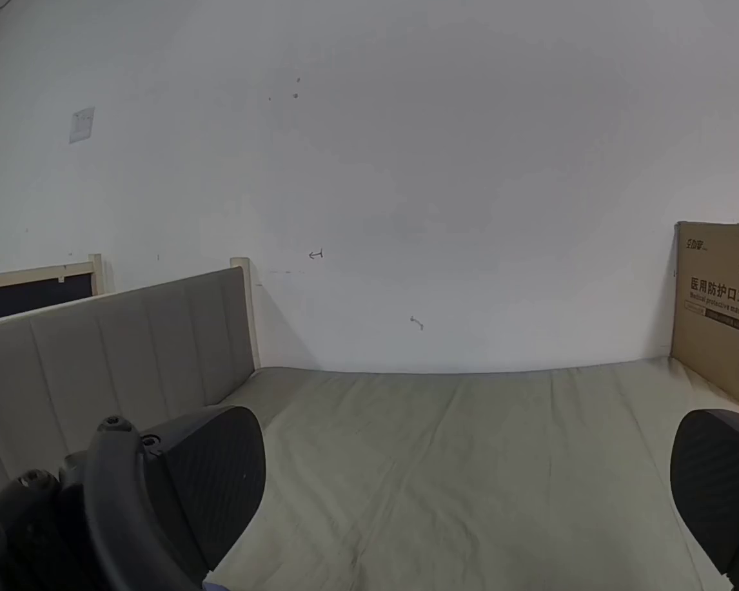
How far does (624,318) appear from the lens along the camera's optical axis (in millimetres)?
1046

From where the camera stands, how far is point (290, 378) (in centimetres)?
121.6

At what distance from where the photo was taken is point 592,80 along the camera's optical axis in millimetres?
907

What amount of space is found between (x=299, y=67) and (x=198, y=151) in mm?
505

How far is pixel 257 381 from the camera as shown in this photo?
3.931ft

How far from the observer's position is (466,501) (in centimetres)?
59.1

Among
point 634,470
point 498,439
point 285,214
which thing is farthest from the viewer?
point 285,214

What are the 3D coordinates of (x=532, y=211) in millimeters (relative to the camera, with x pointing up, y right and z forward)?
(260, 511, 1051)

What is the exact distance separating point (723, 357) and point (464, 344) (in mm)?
832

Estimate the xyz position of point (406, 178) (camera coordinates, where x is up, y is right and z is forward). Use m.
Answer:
(0.369, 0.110, 1.124)

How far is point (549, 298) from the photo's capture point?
1.093 m

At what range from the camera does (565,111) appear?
95.6 centimetres

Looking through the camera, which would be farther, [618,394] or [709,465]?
[618,394]

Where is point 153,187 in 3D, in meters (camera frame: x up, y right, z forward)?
(0.397, -0.933, 1.362)

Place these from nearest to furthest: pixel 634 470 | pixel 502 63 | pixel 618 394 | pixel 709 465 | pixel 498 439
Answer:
pixel 709 465 < pixel 634 470 < pixel 498 439 < pixel 618 394 < pixel 502 63

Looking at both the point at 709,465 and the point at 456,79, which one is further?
the point at 456,79

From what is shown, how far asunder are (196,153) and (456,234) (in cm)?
103.6

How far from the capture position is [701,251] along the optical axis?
81.2 centimetres

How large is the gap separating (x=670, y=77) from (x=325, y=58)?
1265mm

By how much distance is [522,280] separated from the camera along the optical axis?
1102mm

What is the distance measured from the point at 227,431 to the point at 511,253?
1.130 m

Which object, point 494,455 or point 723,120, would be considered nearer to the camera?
point 494,455

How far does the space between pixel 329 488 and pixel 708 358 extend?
1.115m
